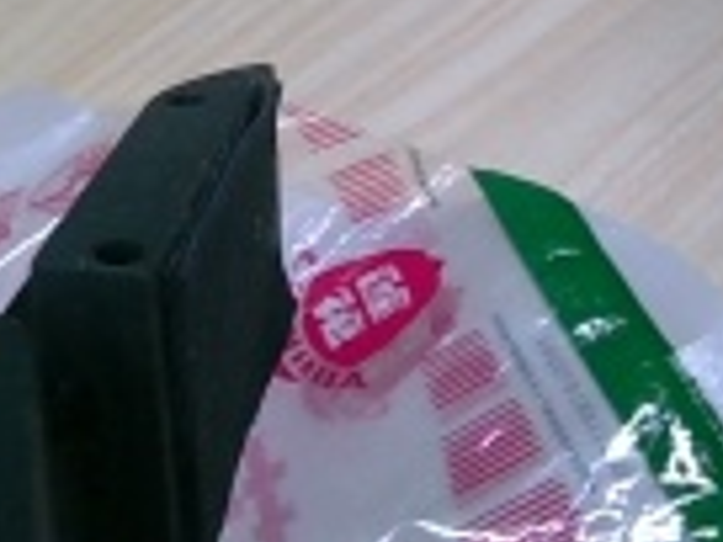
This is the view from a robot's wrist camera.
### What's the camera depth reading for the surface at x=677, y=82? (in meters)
~0.225 metres

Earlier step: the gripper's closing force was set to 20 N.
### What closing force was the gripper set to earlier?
20 N

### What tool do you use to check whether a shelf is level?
A spirit level

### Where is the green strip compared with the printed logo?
The green strip is to the right of the logo.

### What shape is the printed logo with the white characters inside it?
A pointed oval, like a teardrop

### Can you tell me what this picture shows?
A black gripper finger is in front of a shiny, clear plastic packet with pink printing and a green edge, with a pale wood-grain surface behind.

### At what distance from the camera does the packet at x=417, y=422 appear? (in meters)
~0.162 metres

